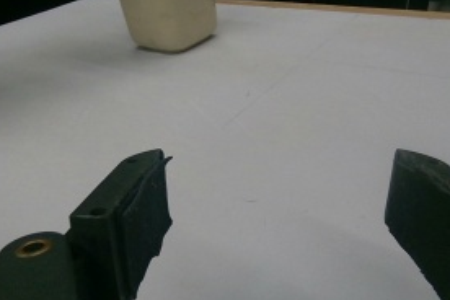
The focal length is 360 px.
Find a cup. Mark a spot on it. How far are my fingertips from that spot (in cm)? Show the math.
Where the fingertips would meet: pixel (276, 191), depth ≈ 11.2 cm
Cup: pixel (165, 7), depth ≈ 33.8 cm
Ahead = object depth - fingertip depth = 33.8 - 11.2 = 22.6 cm
Right of the fingertips ≈ -8.8 cm
Down from the fingertips ≈ -16.0 cm
Total distance = √(ahead² + right² + down²) = √(22.6² + (-8.8)² + (-16.0)²) = 29.1 cm
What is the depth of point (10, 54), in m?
0.42
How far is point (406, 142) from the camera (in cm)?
21.5
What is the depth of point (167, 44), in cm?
36.2
